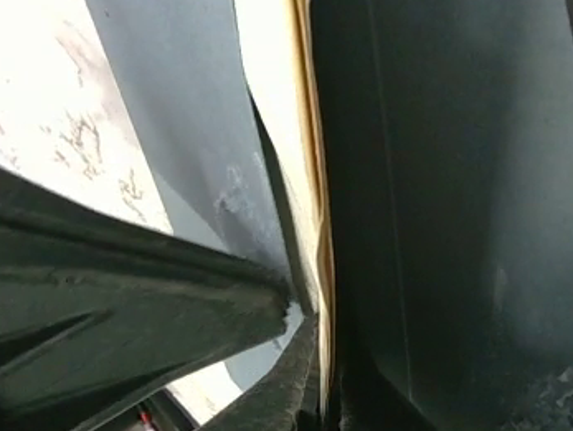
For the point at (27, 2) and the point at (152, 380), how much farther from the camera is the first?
roughly 8.3 cm
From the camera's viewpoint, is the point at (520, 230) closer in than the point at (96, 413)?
yes
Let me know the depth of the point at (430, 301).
roughly 11.0 cm
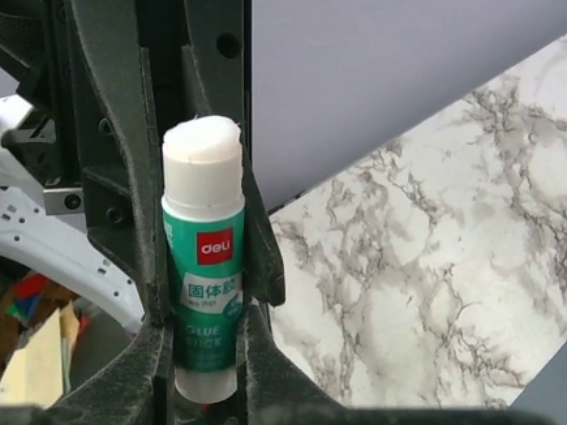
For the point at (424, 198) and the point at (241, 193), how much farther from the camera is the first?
roughly 50.8 cm
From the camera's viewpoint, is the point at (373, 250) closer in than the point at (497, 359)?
no
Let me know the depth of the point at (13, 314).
roughly 248.2 cm
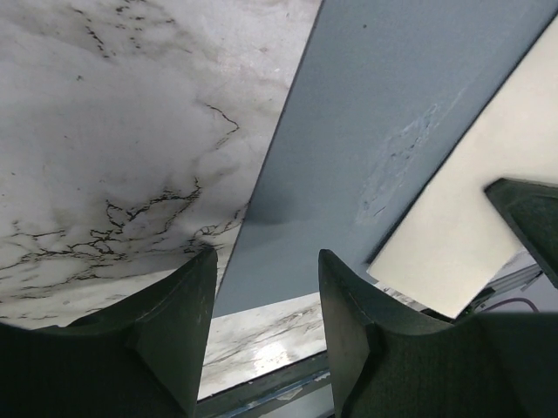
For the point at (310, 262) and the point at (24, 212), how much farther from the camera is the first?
roughly 10.3 cm
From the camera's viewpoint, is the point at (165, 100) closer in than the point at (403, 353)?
no
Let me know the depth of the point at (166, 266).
roughly 14.3 cm
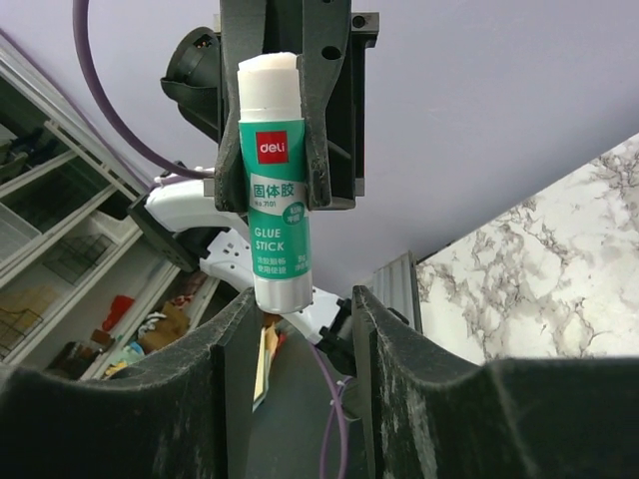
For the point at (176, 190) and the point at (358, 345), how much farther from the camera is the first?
roughly 32.2 cm
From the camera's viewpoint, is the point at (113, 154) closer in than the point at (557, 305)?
no
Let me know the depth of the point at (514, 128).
roughly 64.4 cm
